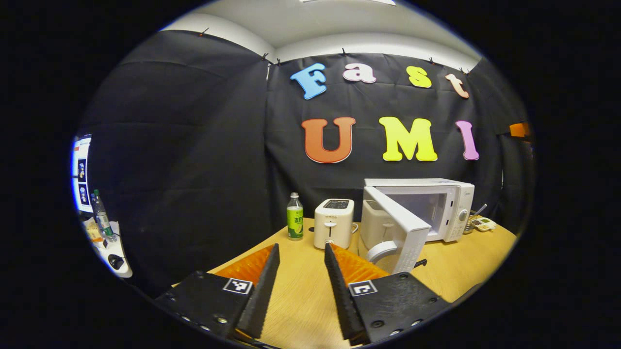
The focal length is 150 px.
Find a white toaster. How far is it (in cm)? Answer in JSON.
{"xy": [335, 210], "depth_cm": 48.2}
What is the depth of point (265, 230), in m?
0.94
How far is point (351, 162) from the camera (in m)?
0.86
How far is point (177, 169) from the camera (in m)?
0.54
